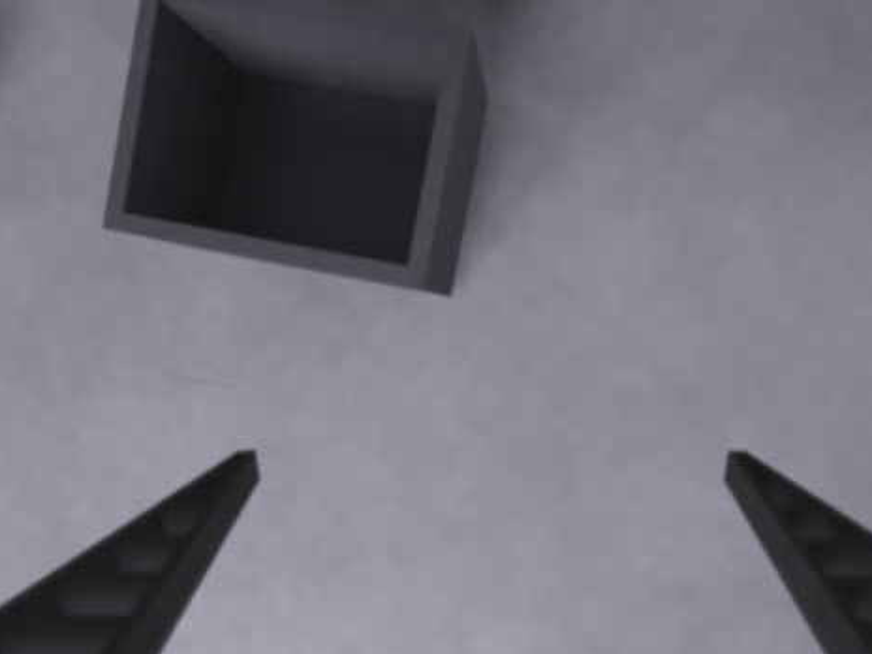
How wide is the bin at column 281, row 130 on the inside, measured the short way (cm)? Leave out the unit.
4.9

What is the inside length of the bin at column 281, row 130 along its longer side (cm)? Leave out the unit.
6.7

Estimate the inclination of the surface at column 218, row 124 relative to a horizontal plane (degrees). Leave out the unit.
90

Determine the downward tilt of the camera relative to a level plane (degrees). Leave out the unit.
81

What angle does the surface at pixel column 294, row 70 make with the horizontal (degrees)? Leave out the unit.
90

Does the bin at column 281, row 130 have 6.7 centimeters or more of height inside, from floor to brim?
no

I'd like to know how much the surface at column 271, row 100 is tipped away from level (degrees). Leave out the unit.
0

